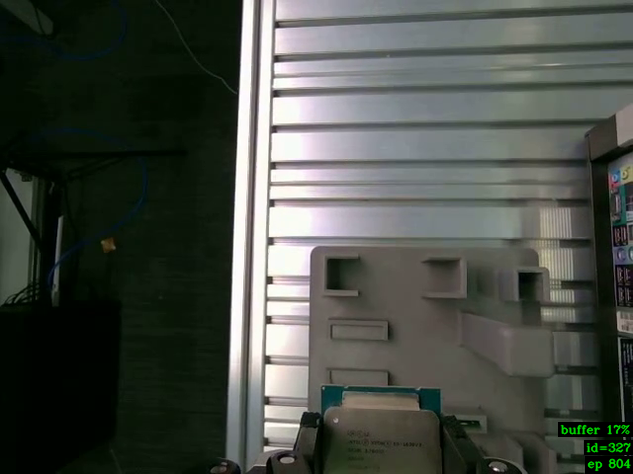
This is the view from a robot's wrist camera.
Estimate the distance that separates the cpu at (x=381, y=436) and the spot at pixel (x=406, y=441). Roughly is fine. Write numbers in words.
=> One centimetre
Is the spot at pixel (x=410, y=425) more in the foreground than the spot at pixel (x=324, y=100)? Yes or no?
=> Yes
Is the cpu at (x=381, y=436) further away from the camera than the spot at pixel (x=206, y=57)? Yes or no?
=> No
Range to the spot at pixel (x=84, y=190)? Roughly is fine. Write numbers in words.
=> One hundred thirty-nine centimetres
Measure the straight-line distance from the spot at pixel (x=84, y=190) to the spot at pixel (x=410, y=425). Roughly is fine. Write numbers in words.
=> One hundred fifty-four centimetres
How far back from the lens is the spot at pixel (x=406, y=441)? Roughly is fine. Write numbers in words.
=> Fifteen centimetres
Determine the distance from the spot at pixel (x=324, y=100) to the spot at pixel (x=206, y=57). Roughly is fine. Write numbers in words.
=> One hundred twenty centimetres
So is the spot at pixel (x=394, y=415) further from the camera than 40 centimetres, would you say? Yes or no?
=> No
